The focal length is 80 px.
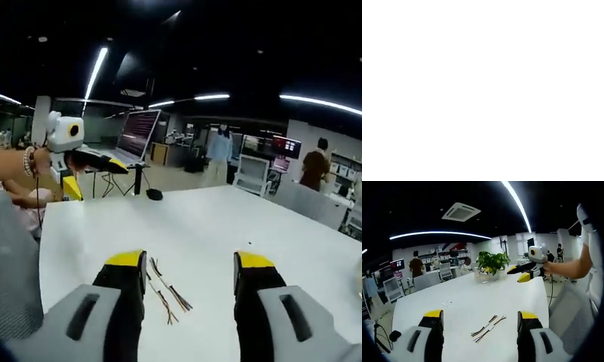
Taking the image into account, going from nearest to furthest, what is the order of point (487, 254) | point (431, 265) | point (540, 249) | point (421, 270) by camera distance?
point (540, 249), point (487, 254), point (421, 270), point (431, 265)

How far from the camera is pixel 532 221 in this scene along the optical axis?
280.7 centimetres

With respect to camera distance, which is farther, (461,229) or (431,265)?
(431,265)

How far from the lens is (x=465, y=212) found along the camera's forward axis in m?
1.943

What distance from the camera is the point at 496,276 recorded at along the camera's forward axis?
0.862 m

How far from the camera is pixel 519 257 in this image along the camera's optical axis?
4784mm

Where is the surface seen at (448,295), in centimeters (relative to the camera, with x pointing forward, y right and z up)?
(61.7, -28.0, -17.7)

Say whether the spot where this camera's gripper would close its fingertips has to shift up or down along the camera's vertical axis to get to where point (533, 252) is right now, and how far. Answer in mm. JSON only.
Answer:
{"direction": "up", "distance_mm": 139}

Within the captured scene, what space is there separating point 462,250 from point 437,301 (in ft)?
18.803

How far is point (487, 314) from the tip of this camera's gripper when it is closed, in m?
0.284

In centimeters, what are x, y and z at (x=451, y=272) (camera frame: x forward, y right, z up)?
(321.8, -127.8, 8.6)

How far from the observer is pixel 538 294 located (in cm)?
44.3

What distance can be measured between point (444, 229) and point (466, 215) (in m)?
1.724

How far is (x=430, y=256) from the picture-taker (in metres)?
4.365

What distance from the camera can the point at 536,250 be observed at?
0.796ft

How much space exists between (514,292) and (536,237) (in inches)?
212.90

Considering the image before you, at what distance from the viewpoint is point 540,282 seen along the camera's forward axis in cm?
62.1

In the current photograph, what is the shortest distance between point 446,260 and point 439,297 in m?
4.968

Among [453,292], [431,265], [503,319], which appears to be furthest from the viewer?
[431,265]

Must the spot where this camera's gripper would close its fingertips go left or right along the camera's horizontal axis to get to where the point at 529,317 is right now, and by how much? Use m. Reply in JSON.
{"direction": "right", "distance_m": 0.065}

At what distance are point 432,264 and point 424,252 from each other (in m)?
1.441

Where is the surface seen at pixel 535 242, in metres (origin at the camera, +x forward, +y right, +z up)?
(4.039, 3.507, 2.108)

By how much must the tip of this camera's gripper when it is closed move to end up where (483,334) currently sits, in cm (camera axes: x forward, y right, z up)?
(11.8, 0.8, -18.0)

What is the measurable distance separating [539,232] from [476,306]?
19.176ft

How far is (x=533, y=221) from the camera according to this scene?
2705mm

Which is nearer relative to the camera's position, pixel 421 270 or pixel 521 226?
pixel 421 270
